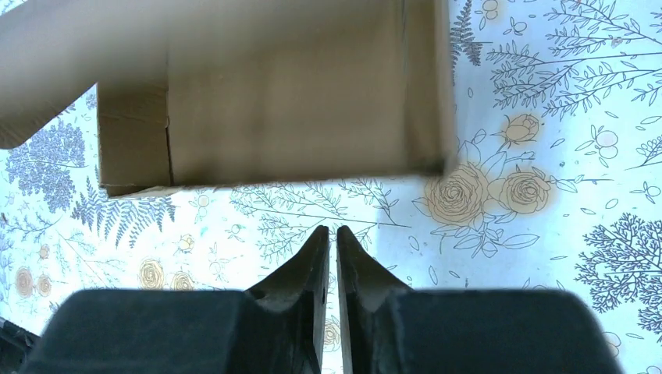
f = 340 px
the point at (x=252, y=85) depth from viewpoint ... 0.274 m
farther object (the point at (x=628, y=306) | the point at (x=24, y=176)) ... The point at (x=24, y=176)
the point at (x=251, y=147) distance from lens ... 0.279 m
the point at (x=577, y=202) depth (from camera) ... 0.198 m
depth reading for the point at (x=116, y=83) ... 0.264 m
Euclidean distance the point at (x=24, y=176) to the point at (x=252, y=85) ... 0.348 m
